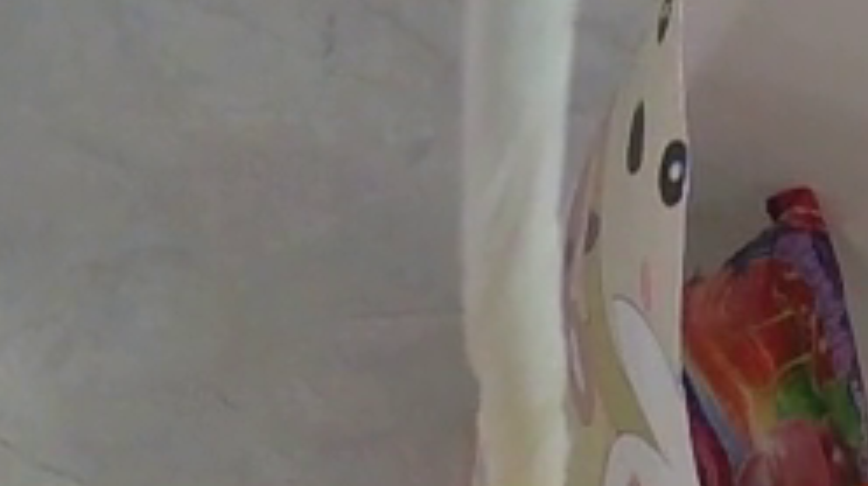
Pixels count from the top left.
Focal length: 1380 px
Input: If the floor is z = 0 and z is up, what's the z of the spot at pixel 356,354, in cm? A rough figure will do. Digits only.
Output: 0
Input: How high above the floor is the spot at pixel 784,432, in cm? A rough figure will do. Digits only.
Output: 7
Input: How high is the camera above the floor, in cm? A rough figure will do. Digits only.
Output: 36
